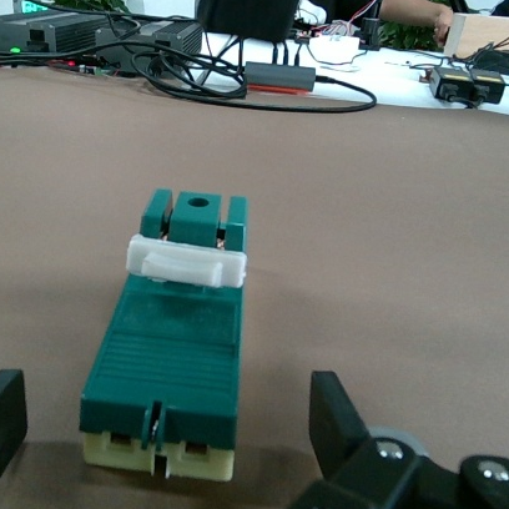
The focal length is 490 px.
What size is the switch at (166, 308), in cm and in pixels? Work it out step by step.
Physical size ≈ 9.8 cm
Opposite edges: (154, 473), (175, 202)
Apparent size = sqrt((175 - 154)^2 + (473 - 202)^2) = 272 px
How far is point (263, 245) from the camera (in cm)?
26.8
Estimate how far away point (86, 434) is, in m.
0.138
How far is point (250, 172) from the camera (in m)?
0.364
